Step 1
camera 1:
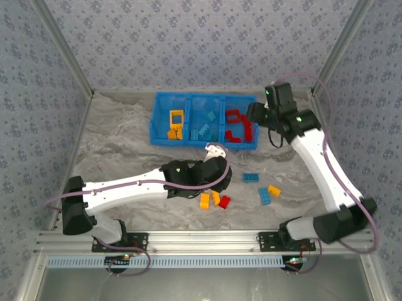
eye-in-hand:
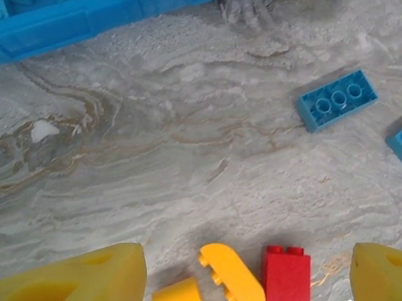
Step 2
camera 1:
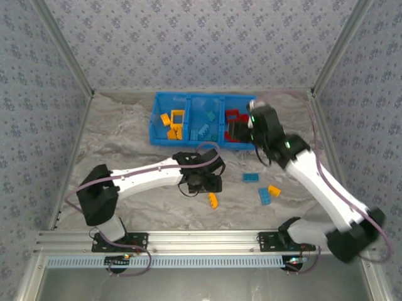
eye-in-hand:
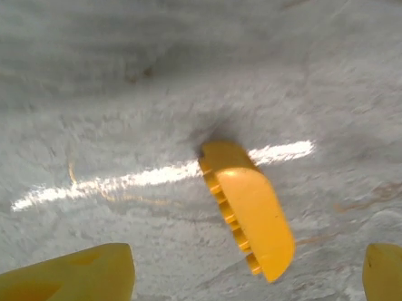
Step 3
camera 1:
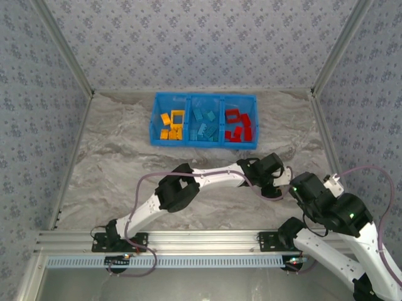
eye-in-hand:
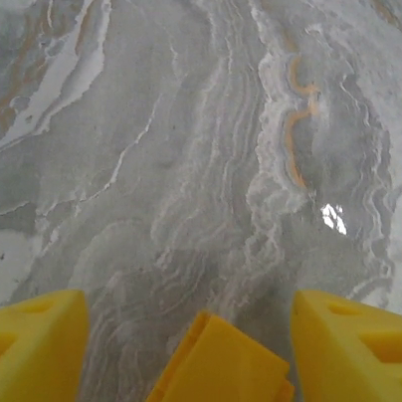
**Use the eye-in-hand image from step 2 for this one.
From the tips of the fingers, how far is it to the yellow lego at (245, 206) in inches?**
2.1

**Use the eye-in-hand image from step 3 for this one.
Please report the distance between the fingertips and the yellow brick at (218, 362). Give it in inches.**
0.6

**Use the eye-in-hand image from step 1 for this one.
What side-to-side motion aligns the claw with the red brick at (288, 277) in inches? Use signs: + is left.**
-1.1

